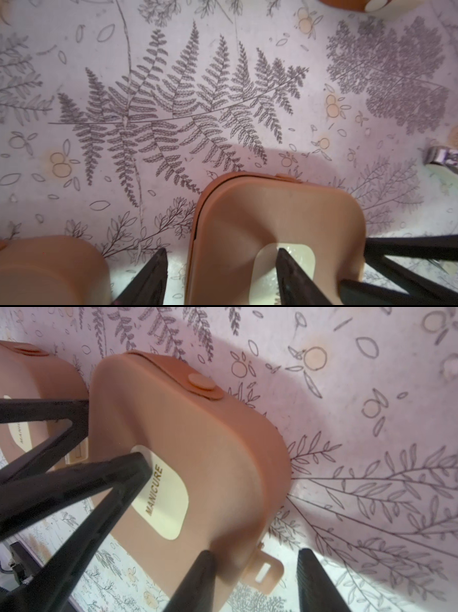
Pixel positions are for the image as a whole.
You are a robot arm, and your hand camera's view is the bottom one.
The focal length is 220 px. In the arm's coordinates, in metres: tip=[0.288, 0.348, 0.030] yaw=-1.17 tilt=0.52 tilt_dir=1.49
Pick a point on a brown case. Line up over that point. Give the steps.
Brown case: pixel (217, 450)
Where the gripper would land: (274, 538)
Offset right in the image ≈ -0.013 m
Offset up in the image ≈ 0.049 m
Image right, in the arm's axes = (cos(yaw), sin(yaw)) = (cos(-1.17), sin(-1.17)) = (0.390, -0.921)
Image up, in the arm's axes = (-sin(yaw), cos(yaw)) = (0.921, 0.390)
Move = offset right * image right + offset up * image up = -0.013 * (0.390, -0.921) + 0.049 * (0.921, 0.390) = (0.040, 0.031) m
Target = tip + move = (0.288, 0.348) + (0.040, 0.031) = (0.328, 0.379) m
Length of the move = sqrt(0.040^2 + 0.031^2) = 0.051 m
Lined up already (within 0.02 m)? 0.051 >= 0.02, so no
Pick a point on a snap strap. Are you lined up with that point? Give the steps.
Snap strap: pixel (202, 390)
Where the gripper would land: (274, 538)
Offset right in the image ≈ -0.027 m
Offset up in the image ≈ 0.069 m
Image right, in the arm's axes = (cos(yaw), sin(yaw)) = (cos(-1.17), sin(-1.17)) = (0.390, -0.921)
Image up, in the arm's axes = (-sin(yaw), cos(yaw)) = (0.921, 0.390)
Move = offset right * image right + offset up * image up = -0.027 * (0.390, -0.921) + 0.069 * (0.921, 0.390) = (0.053, 0.052) m
Target = tip + move = (0.288, 0.348) + (0.053, 0.052) = (0.341, 0.400) m
Length of the move = sqrt(0.053^2 + 0.052^2) = 0.074 m
Lined up (within 0.02 m)? 0.074 >= 0.02, so no
